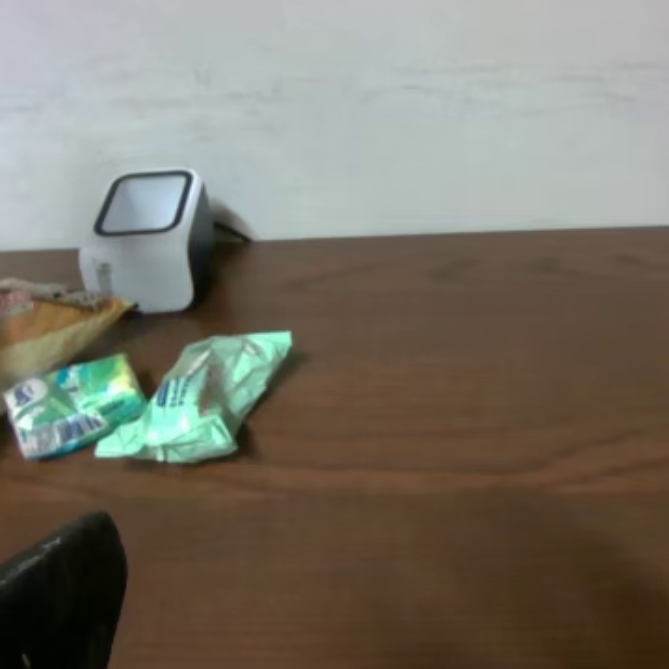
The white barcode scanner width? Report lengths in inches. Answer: 3.9 inches
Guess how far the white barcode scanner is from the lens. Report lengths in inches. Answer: 18.5 inches
